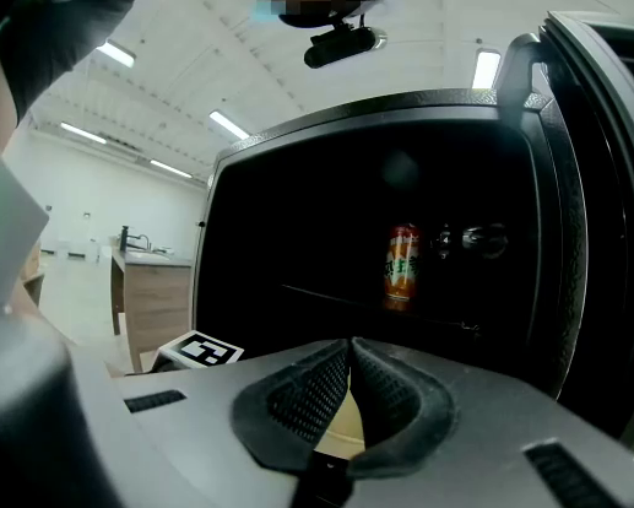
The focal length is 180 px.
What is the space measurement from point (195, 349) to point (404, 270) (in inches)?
11.02

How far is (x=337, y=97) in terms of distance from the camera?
2.06 meters

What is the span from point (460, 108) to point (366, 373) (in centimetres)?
18.1

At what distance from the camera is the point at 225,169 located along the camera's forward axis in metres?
0.24

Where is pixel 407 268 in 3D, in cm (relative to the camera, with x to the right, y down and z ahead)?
(13.8, 2.3, 26.5)

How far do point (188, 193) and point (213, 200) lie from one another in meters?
6.14

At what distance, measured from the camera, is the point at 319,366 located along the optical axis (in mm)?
80

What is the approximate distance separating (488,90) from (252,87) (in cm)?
312.9

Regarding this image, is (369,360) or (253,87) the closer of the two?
(369,360)

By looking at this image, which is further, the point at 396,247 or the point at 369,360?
the point at 396,247

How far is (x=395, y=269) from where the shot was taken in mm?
276

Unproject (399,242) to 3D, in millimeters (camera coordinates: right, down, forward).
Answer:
(128, -17, 274)

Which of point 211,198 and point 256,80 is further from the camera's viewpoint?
point 256,80

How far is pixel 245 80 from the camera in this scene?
6.297 feet

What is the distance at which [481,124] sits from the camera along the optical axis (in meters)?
0.08

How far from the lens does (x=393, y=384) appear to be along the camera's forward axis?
6.8 centimetres

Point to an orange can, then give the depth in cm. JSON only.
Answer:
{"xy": [401, 266], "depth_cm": 26.9}

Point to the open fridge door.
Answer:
[616, 239]

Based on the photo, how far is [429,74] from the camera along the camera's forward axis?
1311mm
